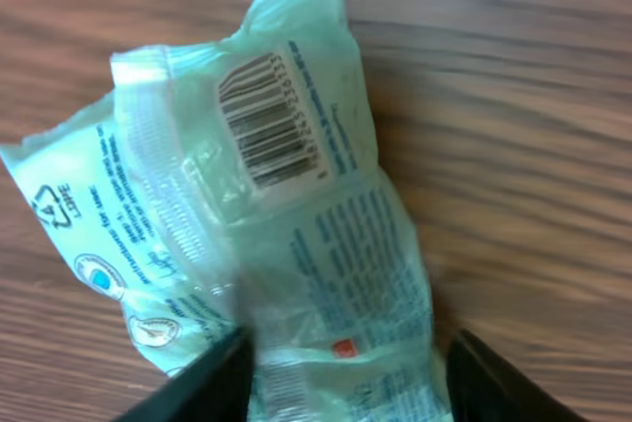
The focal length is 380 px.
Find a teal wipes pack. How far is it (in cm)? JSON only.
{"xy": [207, 189], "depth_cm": 7.8}
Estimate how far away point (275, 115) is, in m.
0.076
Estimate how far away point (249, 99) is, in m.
0.076
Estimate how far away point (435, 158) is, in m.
0.106
